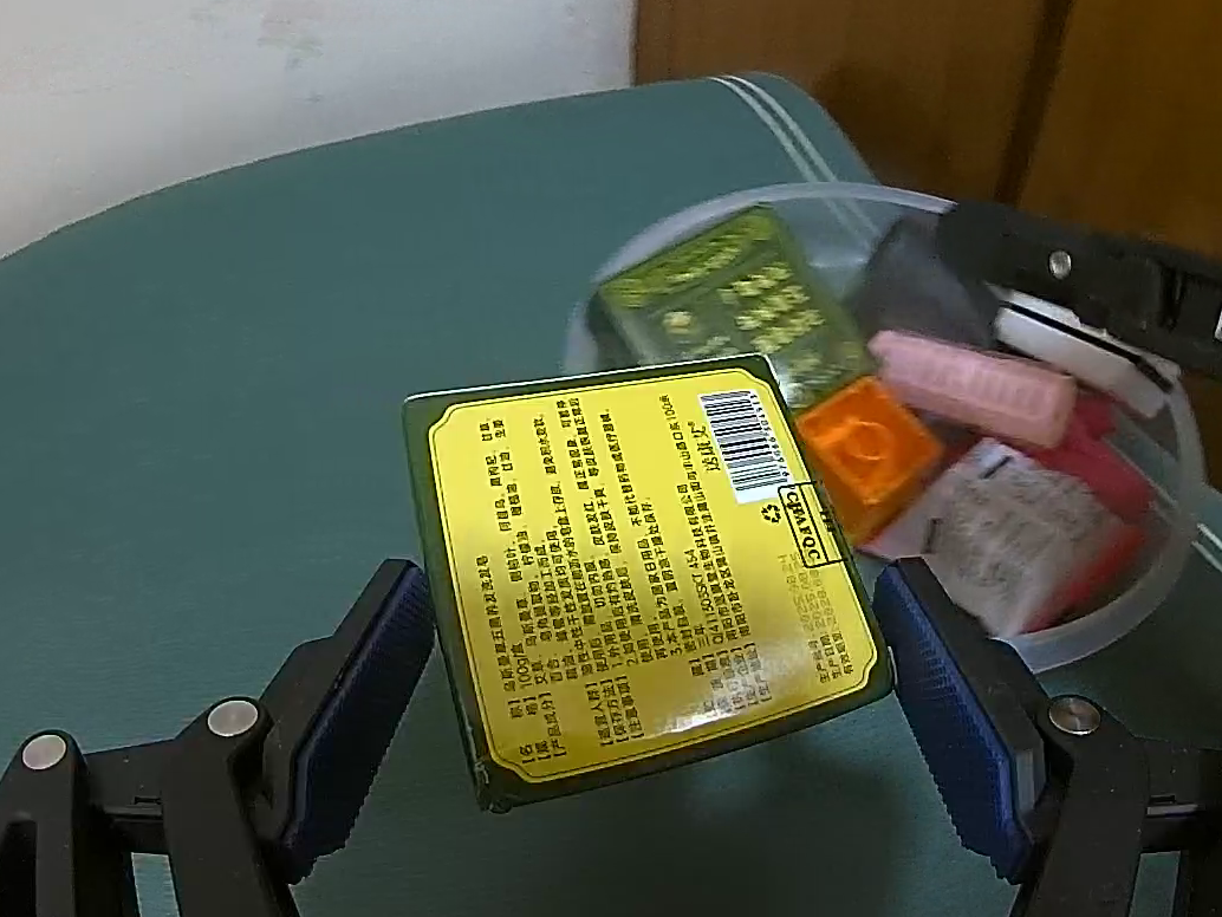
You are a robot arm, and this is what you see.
deeper of the bowl and the yellow box at pixel (650, 572)	the bowl
the green box at pixel (739, 306) depth estimate	7.5 in
true width of the yellow box at pixel (650, 572)	2.3 in
depth reading for the orange block	7.6 in
range to the teal table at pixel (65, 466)	7.7 in
